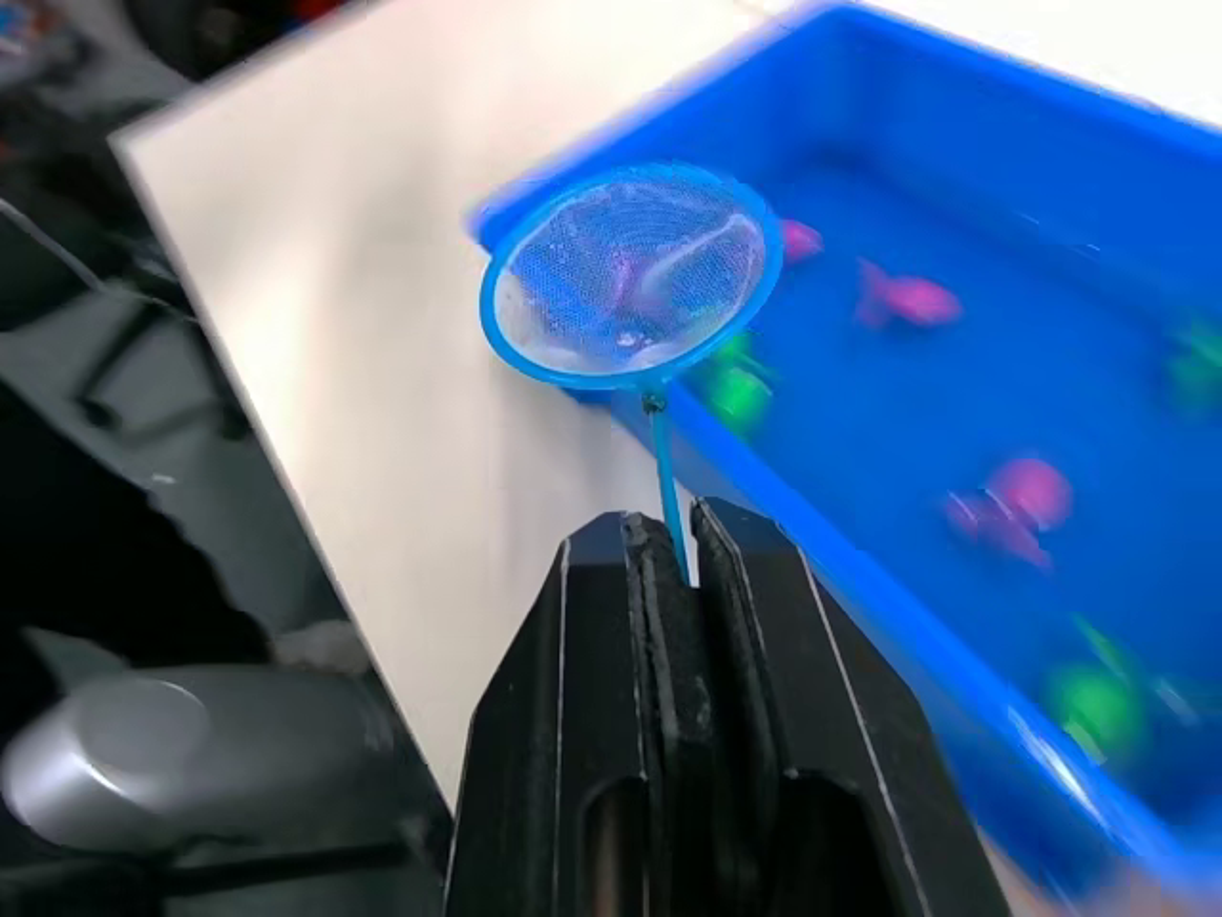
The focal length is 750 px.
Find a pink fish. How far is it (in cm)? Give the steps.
Location: (919, 300)
Endpoints: (863, 293), (949, 293)
Apparent size = 949 - 863 = 86 px
True size ≈ 3.2 cm
Distance = focal length · true size / apparent size = 750 · 3.2 / 86 = 27.9 cm
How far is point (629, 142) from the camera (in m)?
0.289
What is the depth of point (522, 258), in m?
0.191
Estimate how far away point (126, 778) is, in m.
0.356
